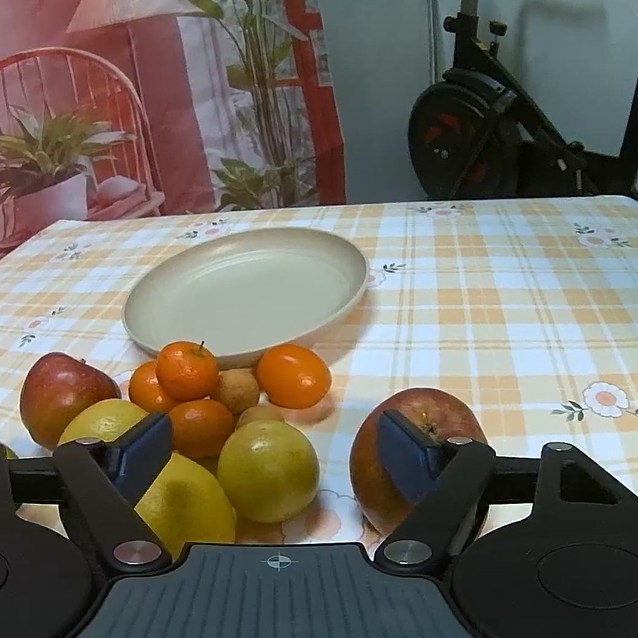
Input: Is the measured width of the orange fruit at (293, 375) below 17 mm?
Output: No
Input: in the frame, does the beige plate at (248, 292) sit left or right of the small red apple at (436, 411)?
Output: left
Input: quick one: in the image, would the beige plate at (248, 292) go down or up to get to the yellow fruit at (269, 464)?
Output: down
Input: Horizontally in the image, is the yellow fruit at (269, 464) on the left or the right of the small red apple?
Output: left
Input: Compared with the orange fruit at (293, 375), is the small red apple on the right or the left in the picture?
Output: right
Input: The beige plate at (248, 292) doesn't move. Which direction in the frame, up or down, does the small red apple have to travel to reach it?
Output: up
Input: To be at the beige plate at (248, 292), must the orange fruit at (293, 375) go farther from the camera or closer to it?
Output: farther
